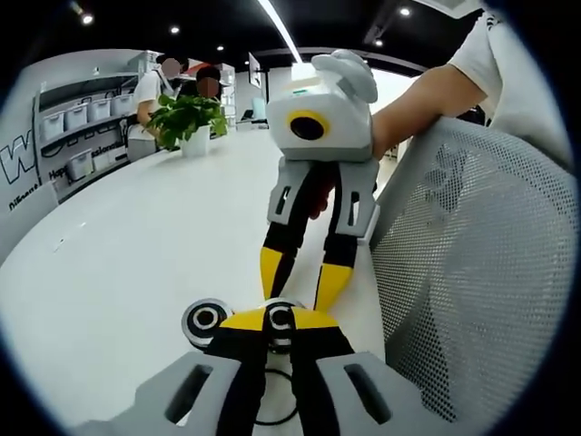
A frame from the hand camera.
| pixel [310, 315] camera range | 0.098 m |
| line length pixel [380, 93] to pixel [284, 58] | 2.854 m |
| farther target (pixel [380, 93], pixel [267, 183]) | pixel [380, 93] |
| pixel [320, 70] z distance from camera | 0.107 m |
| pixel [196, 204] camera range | 0.319 m |
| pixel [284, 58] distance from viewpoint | 3.878 m |
